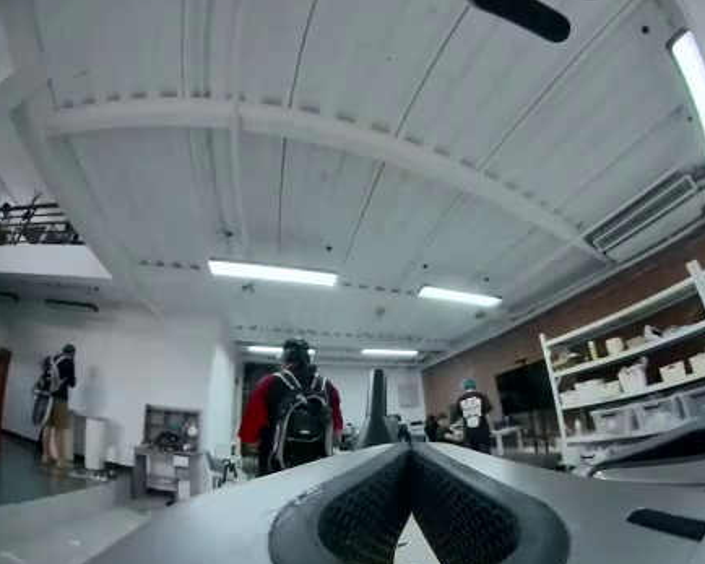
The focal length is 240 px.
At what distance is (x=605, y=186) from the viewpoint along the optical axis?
1596 millimetres

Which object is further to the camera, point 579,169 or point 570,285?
point 570,285

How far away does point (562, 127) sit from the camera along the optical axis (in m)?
1.323

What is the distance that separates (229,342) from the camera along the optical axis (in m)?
4.653

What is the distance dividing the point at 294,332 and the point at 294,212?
309.1 cm

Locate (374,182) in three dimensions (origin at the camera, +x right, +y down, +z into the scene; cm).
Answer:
(16.1, -82.4, 201.7)

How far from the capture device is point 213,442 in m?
3.222

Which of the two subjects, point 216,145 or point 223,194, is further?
point 223,194

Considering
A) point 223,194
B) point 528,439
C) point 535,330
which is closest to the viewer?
point 223,194

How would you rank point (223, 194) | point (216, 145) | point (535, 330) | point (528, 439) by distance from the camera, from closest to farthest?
point (216, 145) < point (223, 194) < point (528, 439) < point (535, 330)

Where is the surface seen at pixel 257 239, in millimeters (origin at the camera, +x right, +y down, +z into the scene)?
(-997, -452, 2615)

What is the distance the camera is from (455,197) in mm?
2070

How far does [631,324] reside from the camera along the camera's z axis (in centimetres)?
178.8

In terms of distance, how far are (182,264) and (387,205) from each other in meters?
2.536

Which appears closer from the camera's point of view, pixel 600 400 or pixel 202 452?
pixel 600 400

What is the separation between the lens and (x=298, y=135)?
1.500 metres

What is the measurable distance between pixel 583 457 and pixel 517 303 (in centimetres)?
269.9

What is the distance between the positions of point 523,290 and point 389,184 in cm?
284.0

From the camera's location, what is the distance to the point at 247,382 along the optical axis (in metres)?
5.295

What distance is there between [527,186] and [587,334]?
2.008m

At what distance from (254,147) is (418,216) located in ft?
4.929

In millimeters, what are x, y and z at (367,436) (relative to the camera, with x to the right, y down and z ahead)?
(19, 276, 389)

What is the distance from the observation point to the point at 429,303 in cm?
380.4
